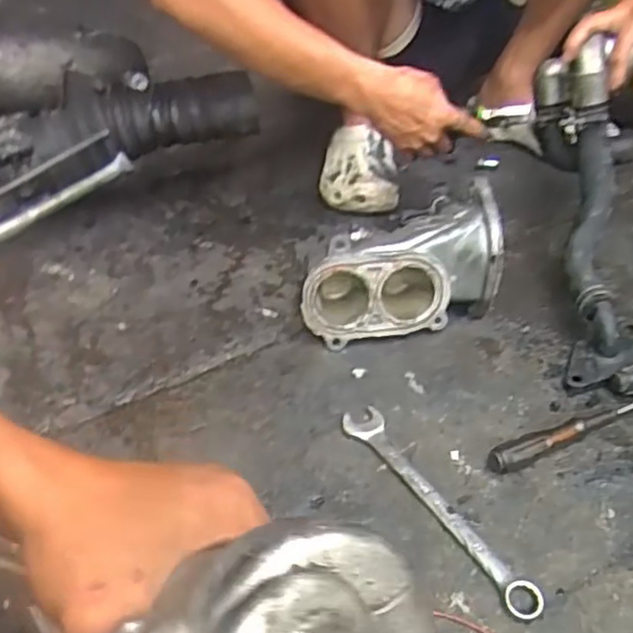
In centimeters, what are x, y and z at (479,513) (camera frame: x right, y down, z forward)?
(15.3, 18.5, 62.9)

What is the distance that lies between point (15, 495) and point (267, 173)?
88.6cm

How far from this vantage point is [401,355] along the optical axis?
2.569ft

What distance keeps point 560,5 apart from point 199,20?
51.7 cm

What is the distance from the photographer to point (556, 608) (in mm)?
556

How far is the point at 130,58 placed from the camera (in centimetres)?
114.2

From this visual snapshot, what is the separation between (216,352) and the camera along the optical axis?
0.804 metres

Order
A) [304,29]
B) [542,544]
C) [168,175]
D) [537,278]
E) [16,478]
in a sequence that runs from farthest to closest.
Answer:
1. [168,175]
2. [537,278]
3. [304,29]
4. [542,544]
5. [16,478]

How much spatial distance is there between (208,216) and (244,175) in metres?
0.115

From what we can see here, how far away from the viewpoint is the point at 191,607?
0.212 meters

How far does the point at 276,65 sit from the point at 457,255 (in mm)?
282

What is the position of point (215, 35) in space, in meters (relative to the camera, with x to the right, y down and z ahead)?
(-0.110, -0.300, 0.787)

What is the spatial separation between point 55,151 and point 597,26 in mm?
640

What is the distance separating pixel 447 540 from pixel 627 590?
0.508 ft

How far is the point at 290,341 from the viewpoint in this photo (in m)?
0.817

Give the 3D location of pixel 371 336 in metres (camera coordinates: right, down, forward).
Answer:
(0.064, 0.025, 0.799)

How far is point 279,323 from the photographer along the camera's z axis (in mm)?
837

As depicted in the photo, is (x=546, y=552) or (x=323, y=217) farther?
(x=323, y=217)

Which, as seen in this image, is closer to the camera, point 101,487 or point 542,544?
point 101,487

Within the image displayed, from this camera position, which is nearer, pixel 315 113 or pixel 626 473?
pixel 626 473

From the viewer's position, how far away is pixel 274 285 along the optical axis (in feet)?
2.924

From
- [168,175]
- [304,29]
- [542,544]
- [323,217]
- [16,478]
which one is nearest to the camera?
[16,478]

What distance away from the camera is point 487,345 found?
0.789 m
